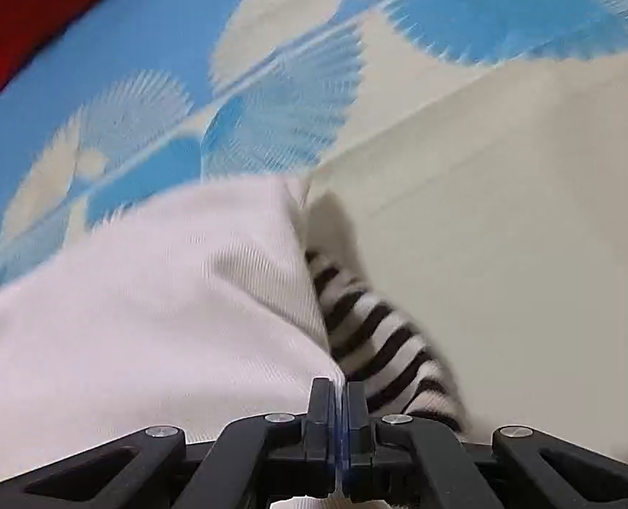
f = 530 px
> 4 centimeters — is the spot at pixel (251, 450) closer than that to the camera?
no
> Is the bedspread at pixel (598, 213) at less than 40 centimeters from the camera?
yes
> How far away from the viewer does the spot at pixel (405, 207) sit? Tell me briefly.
Around 28.5 centimeters.
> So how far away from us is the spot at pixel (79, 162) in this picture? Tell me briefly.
51.2 centimeters.
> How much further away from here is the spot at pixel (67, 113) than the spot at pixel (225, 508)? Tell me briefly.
Looks like 52.2 centimeters.
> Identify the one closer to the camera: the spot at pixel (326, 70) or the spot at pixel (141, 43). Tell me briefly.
That would be the spot at pixel (326, 70).
